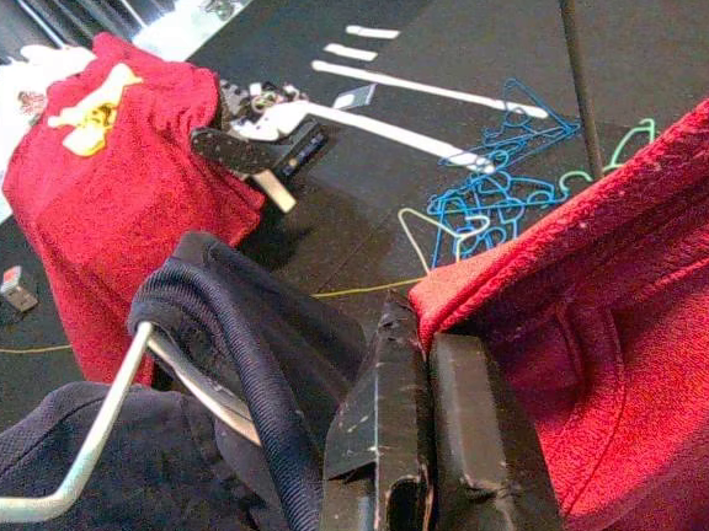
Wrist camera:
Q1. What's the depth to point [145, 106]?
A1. Approx. 1061 mm

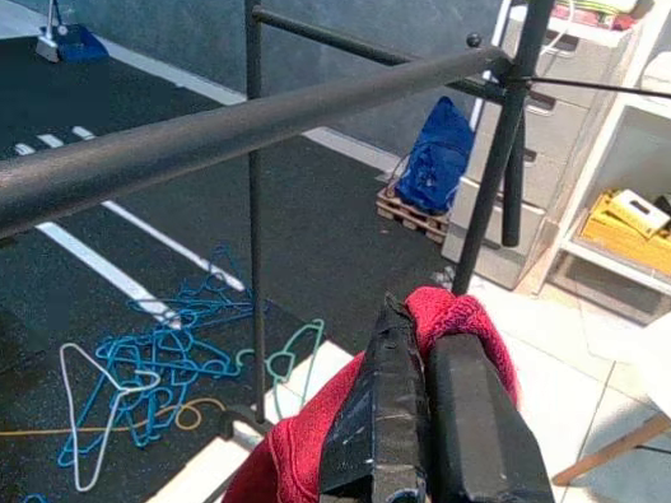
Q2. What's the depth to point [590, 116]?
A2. Approx. 1338 mm

